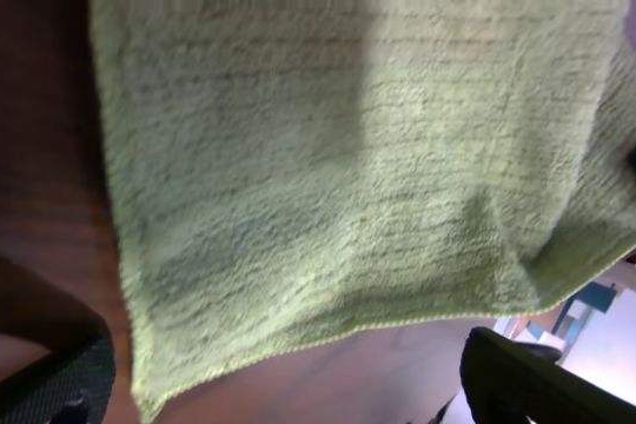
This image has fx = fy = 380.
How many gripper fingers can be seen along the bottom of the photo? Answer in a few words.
Two fingers
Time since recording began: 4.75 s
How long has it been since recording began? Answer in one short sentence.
It has been 4.75 s since recording began.
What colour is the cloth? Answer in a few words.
Pale green
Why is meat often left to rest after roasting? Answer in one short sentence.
Resting helps the meat keep more of its juices when it is cut.
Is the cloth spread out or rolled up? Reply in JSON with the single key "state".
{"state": "spread out"}
How far ahead of the fingertips is the cloth at (x=358, y=177), measured along the gripper's pointing direction (centimeters)? Tell me briefly.
Approximately 6.2 cm.
